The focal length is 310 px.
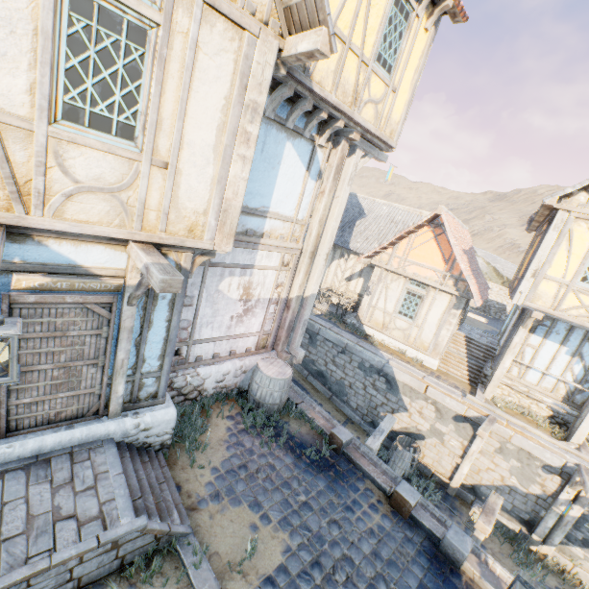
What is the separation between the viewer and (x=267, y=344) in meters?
8.43

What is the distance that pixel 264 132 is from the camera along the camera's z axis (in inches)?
230

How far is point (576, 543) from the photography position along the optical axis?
9633mm

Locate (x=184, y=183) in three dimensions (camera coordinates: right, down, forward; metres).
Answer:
(-1.49, -1.52, 4.16)

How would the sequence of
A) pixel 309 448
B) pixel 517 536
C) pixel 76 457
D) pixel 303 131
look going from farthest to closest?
1. pixel 517 536
2. pixel 309 448
3. pixel 303 131
4. pixel 76 457

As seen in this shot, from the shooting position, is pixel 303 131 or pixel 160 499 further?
pixel 303 131

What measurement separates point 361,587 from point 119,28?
7.85m

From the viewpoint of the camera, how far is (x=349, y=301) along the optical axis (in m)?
15.6

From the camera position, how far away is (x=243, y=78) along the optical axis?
404 centimetres

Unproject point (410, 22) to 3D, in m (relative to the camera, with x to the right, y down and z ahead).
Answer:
(2.44, -5.71, 6.40)

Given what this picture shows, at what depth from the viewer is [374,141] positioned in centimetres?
736

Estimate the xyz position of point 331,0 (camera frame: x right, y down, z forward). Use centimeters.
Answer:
(62, -487, 504)

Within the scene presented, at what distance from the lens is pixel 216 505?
5.19 metres

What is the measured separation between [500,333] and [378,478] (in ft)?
42.3

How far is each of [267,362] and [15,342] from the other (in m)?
5.58

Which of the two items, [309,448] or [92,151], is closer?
[92,151]

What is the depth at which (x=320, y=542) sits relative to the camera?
5117mm

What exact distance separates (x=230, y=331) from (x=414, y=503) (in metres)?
5.12

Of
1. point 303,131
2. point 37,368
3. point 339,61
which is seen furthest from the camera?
point 303,131

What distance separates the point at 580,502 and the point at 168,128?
14.3m

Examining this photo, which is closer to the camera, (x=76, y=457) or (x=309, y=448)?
(x=76, y=457)

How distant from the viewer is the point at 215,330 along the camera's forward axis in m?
7.01

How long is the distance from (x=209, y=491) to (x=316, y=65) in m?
7.66
